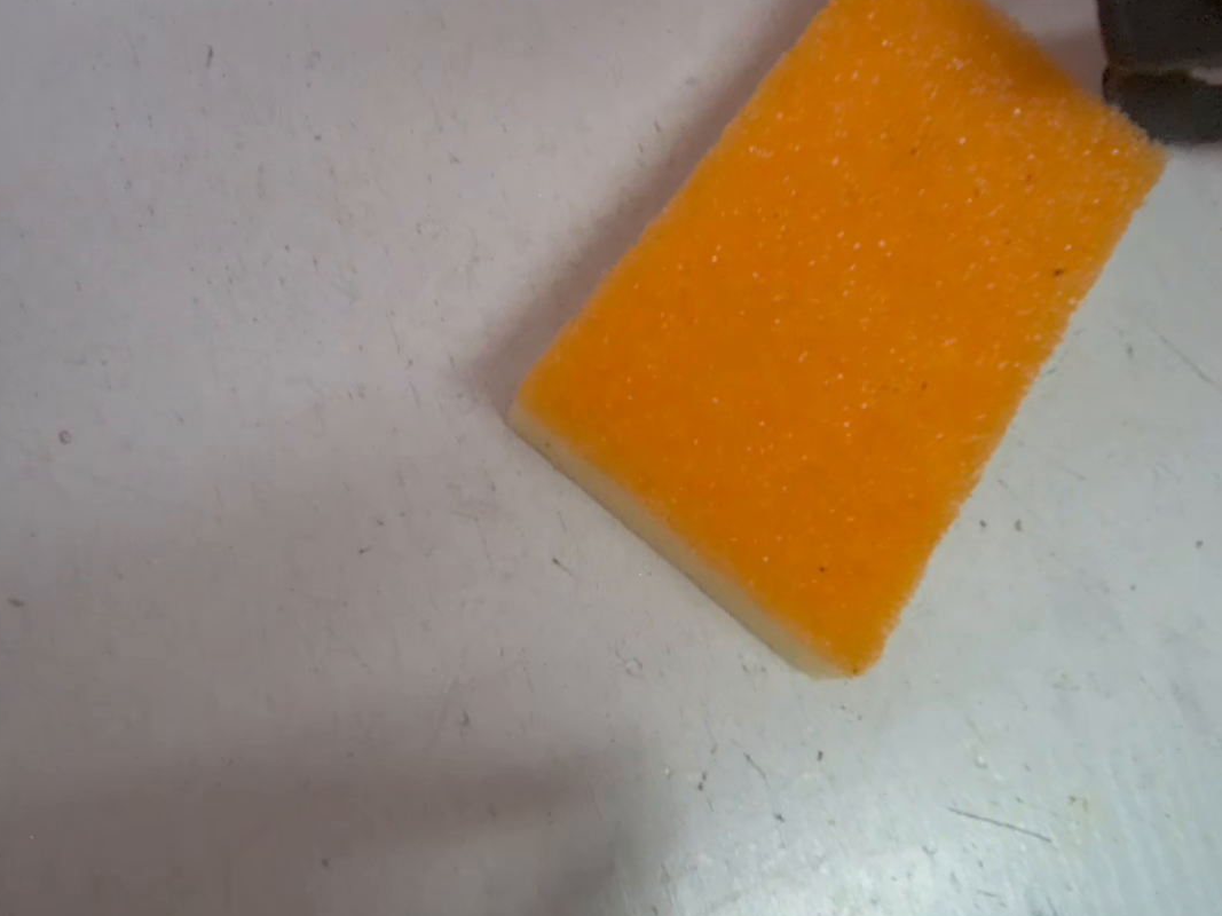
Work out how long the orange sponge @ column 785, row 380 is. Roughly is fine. about 0.12 m
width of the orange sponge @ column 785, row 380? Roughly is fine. about 0.07 m
